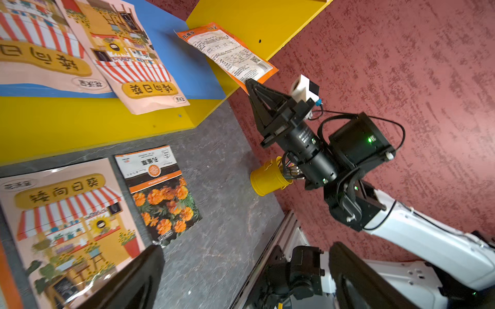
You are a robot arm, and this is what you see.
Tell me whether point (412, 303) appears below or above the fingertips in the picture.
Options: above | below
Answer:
below
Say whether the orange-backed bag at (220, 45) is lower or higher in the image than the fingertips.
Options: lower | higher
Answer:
higher
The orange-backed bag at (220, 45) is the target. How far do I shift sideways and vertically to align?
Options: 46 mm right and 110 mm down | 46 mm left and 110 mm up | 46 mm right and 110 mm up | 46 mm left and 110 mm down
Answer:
46 mm left and 110 mm up
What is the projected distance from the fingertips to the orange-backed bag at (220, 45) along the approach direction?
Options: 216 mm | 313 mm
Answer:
313 mm
